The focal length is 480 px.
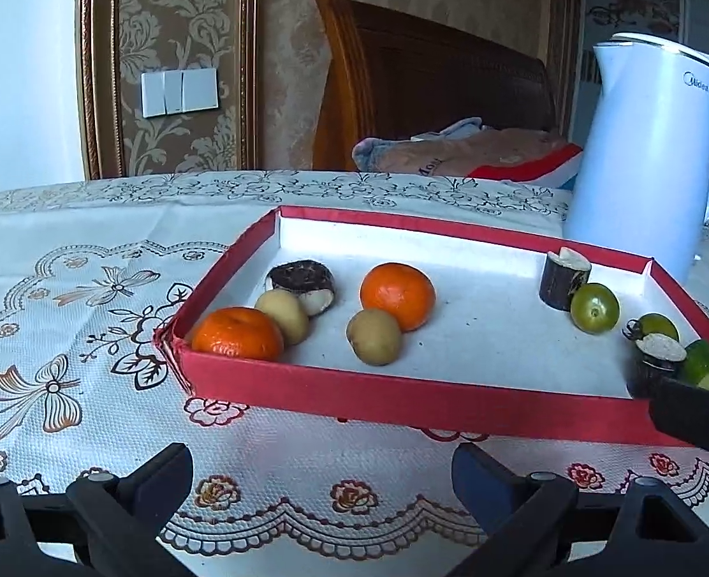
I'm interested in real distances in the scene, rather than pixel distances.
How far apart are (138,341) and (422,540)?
0.614 ft

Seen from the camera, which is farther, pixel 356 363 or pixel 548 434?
pixel 356 363

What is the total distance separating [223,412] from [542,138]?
72.98 inches

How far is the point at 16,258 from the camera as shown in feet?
1.124

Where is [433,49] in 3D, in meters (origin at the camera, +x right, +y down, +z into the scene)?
(0.269, -0.796, 1.435)

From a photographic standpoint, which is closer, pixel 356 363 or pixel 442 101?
pixel 356 363

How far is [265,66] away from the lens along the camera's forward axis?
3.485 ft

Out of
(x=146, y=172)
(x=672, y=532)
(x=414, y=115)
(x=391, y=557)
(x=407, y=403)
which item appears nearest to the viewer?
(x=672, y=532)

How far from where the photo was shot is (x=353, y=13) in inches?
44.85

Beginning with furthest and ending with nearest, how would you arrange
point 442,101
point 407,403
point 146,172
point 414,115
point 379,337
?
point 442,101
point 414,115
point 146,172
point 379,337
point 407,403

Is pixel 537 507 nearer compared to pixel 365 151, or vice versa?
pixel 537 507

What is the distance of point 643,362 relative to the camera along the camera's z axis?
0.732 feet

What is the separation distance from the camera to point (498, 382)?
0.242 m

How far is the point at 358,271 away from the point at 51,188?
473mm

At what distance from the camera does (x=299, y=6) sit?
1072mm

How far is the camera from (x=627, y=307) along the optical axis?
0.335 m

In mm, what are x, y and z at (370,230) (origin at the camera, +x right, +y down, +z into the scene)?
(12, -44, 362)

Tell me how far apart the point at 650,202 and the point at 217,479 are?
16.58 inches

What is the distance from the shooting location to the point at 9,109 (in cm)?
64.7

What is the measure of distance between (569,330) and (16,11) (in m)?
0.939

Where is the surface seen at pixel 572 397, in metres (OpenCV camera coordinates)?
(0.095, 0.045, 0.187)

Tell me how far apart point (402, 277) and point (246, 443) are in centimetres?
12.6

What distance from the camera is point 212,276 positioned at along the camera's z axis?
0.257 meters
